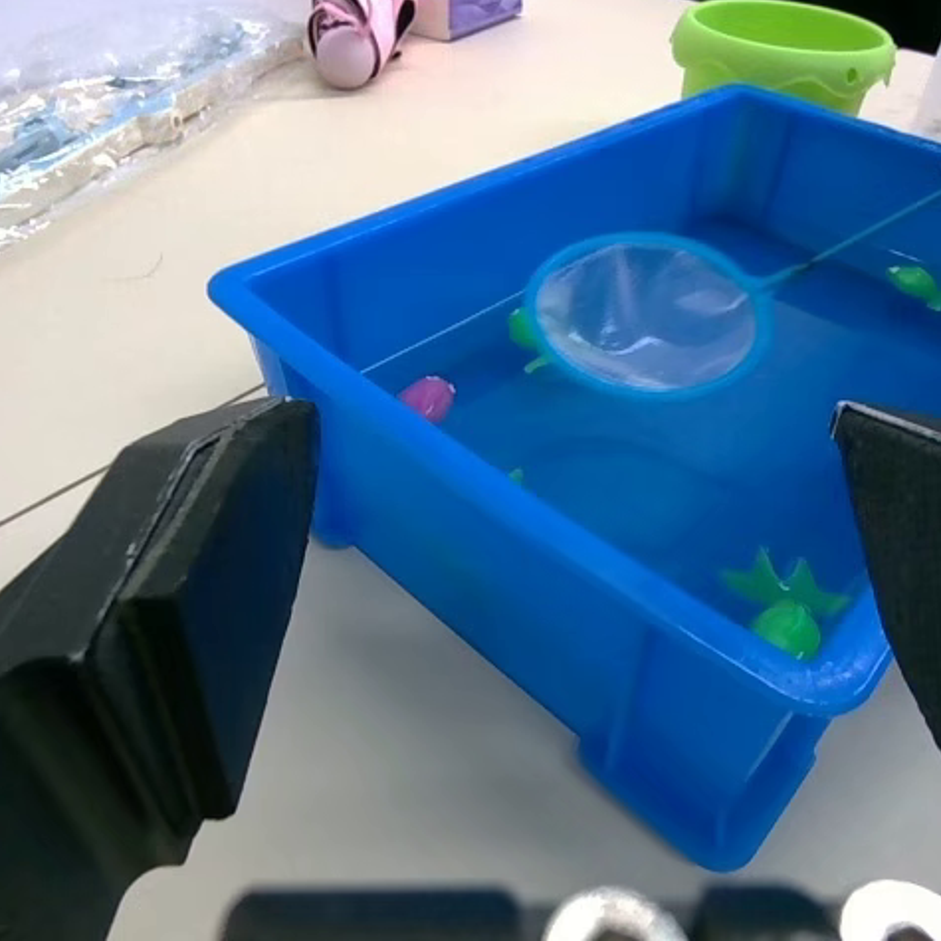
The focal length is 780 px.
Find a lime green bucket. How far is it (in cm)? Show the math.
Position in the image: (817, 54)
Edge pixels: (672, 41), (892, 66)
Span in pixels = sqrt((892 - 672)^2 + (66 - 41)^2) = 221 px
Physical span: about 11.9 cm
Depth = focal length * physical span / span in pixels = 780 * 11.9 / 221 = 42.0 cm
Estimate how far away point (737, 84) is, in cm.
38.5
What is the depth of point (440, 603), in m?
0.23
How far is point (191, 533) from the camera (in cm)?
6.1
